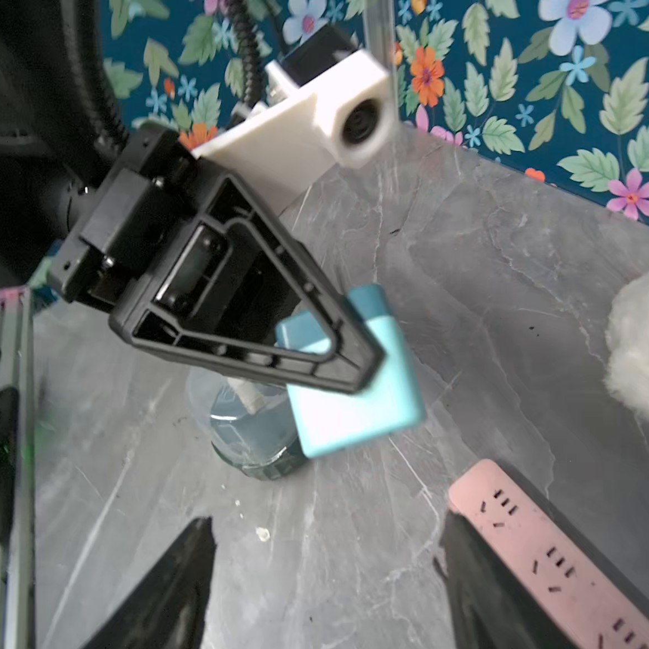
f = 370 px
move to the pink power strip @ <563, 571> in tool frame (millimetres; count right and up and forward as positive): [153, -147, 84]
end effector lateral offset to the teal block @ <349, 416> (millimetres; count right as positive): 9
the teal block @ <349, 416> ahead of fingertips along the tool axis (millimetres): 25
